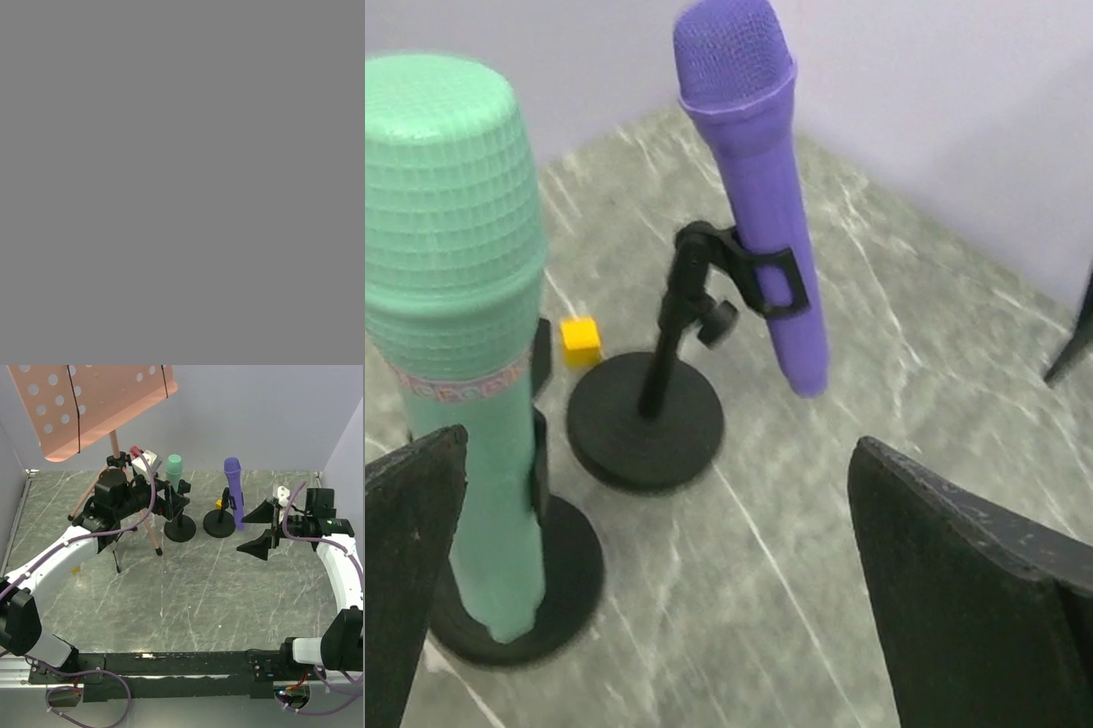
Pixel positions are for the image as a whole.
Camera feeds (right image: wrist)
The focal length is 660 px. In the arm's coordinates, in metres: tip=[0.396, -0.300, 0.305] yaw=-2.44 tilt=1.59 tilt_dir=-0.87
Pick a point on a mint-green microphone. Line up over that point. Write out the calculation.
Mint-green microphone: pixel (440, 290)
Going straight down, the gripper lands at: (599, 722)
Gap right in the image ~ -0.047 m
Gap up in the image ~ 0.012 m
Image right, in the arm's axes = (cos(yaw), sin(yaw)) = (cos(-2.44), sin(-2.44)) = (-0.764, -0.645)
Image up, in the arm's axes = (-sin(yaw), cos(yaw)) = (0.645, -0.764)
Move = gap right * image right + gap up * image up = -0.047 * (-0.764, -0.645) + 0.012 * (0.645, -0.764) = (0.044, 0.021) m
New position = tip + move = (0.396, -0.300) + (0.044, 0.021) = (0.440, -0.279) m
Distance to move = sqrt(0.044**2 + 0.021**2) = 0.049 m
Lined up before moving (within 0.02 m)? 0.049 >= 0.02, so no
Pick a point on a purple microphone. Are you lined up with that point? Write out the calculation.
Purple microphone: pixel (755, 182)
Going straight down, the gripper lands at: (599, 722)
Gap right in the image ~ 0.041 m
Gap up in the image ~ 0.167 m
Image right, in the arm's axes = (cos(yaw), sin(yaw)) = (cos(-2.44), sin(-2.44)) = (-0.764, -0.645)
Image up, in the arm's axes = (-sin(yaw), cos(yaw)) = (0.645, -0.764)
Move = gap right * image right + gap up * image up = 0.041 * (-0.764, -0.645) + 0.167 * (0.645, -0.764) = (0.076, -0.154) m
New position = tip + move = (0.396, -0.300) + (0.076, -0.154) = (0.472, -0.454) m
Distance to move = sqrt(0.076**2 + (-0.154)**2) = 0.172 m
Lined up (within 0.02 m)? 0.172 >= 0.02, so no
